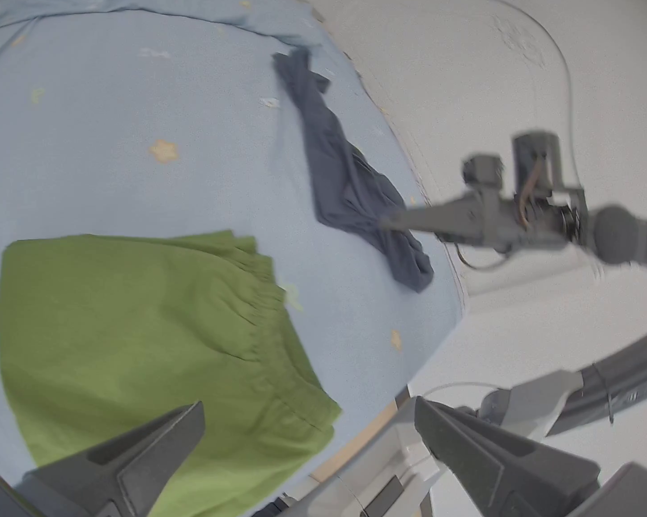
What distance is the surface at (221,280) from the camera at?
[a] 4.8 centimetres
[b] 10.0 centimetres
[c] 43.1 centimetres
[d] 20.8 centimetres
[d] 20.8 centimetres

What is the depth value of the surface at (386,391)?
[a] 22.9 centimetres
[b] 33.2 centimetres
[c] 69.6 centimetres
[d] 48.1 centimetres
[b] 33.2 centimetres

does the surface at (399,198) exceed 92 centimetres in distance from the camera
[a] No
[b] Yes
[a] No

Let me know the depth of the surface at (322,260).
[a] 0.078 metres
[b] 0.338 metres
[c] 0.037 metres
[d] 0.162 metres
[b] 0.338 metres

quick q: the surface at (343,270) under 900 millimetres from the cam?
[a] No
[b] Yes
[b] Yes

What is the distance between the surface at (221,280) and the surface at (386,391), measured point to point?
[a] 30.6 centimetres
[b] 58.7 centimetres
[a] 30.6 centimetres

